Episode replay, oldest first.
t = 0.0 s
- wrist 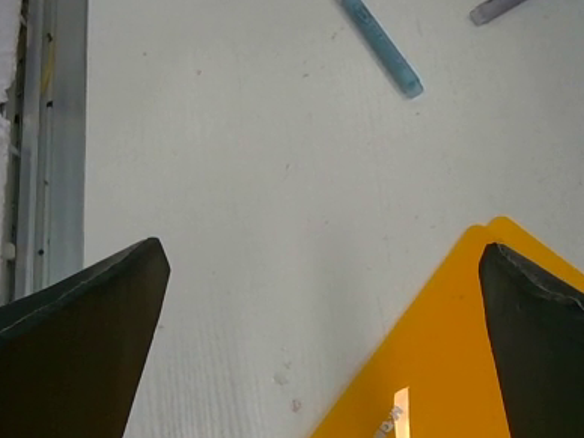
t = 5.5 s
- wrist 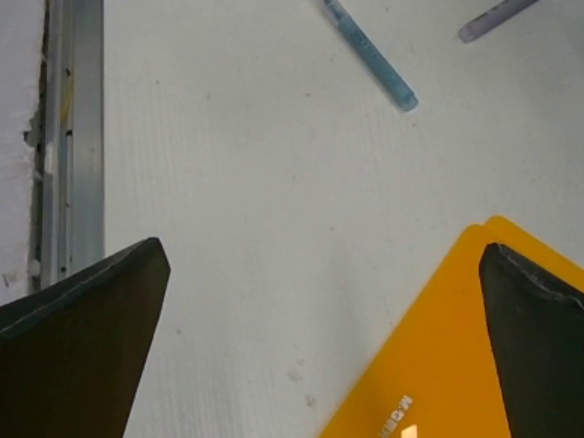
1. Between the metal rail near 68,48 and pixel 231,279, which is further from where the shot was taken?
the metal rail near 68,48
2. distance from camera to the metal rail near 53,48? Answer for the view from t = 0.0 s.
39.9 centimetres
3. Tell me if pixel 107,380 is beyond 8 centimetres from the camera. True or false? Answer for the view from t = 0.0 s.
true
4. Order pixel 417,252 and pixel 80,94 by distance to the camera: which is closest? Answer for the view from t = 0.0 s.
pixel 417,252
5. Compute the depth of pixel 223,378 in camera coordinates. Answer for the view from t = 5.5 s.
31.9 centimetres
